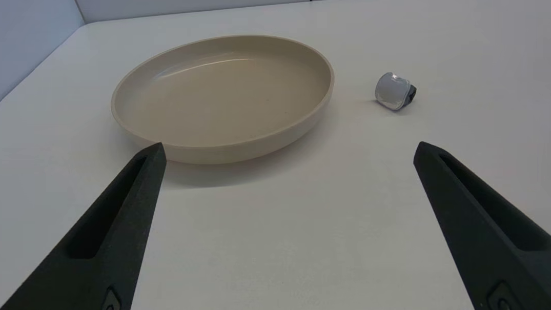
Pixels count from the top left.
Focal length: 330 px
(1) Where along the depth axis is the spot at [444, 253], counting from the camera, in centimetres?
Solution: 19.9 centimetres
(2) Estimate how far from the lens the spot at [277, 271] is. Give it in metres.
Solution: 0.197 metres
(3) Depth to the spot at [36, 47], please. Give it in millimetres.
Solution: 463 millimetres
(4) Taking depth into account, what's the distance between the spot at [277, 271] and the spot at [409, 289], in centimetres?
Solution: 7.6 centimetres
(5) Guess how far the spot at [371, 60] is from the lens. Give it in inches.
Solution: 15.9 inches
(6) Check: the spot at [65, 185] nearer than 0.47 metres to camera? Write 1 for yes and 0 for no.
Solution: 1
